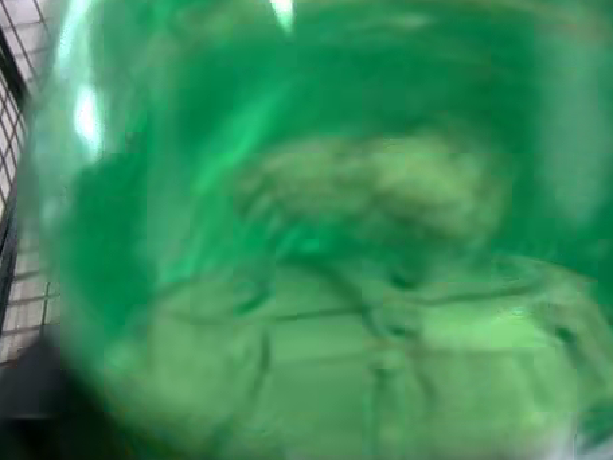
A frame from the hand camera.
Q: does the surface at (407, 193) sit closer to the lens than the surface at (498, 453) does
A: No.
Q: Quick one: depth of the surface at (483, 424)?
A: 2.9 inches.
Q: The surface at (498, 453) is how far from the surface at (268, 451)?
A: My estimate is 1.2 inches.
Q: The surface at (407, 193) to the surface at (489, 412), how far?
A: I'd say 2.3 inches.
Q: What distance separates the surface at (489, 412) from the camera?
A: Around 2.9 inches.
Q: From where this photo was taken, how far away is the surface at (268, 451)?
A: It's roughly 2.9 inches from the lens.
